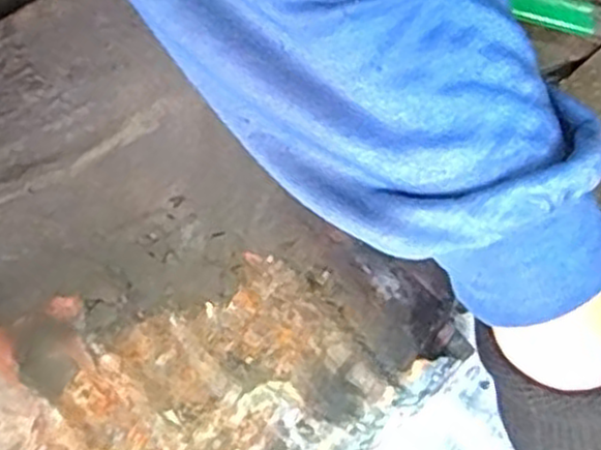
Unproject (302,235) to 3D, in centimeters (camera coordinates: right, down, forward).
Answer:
(0.2, 0.6, 53.1)

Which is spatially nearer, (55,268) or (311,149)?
(311,149)

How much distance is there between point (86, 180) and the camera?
45.6 centimetres

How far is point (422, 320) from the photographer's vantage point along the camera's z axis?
0.495m

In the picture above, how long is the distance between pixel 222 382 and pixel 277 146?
0.265 meters

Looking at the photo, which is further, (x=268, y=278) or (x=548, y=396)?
(x=268, y=278)

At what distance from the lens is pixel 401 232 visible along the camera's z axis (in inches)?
10.28

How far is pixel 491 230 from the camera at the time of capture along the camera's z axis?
0.246m

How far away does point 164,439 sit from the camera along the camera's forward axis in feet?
1.682

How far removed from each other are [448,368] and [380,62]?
0.274 meters

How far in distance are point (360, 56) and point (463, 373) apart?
0.273 metres

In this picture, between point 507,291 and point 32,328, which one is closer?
point 507,291

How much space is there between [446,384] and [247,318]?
13.5 centimetres

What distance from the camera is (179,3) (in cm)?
26.8

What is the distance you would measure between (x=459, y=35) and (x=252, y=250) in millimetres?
300

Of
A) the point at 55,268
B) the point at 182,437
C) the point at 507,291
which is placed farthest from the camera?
the point at 182,437

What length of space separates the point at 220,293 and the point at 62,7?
0.204 meters

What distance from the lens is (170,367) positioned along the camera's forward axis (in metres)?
0.526

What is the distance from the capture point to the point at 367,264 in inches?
20.17

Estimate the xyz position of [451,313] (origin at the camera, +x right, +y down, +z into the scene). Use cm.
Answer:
(9.2, 5.3, 48.4)

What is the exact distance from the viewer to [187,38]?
0.273 m

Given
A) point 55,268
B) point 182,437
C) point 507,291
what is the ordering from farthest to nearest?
point 182,437 → point 55,268 → point 507,291

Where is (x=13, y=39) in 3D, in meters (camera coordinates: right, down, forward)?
(-0.168, -0.110, 0.473)
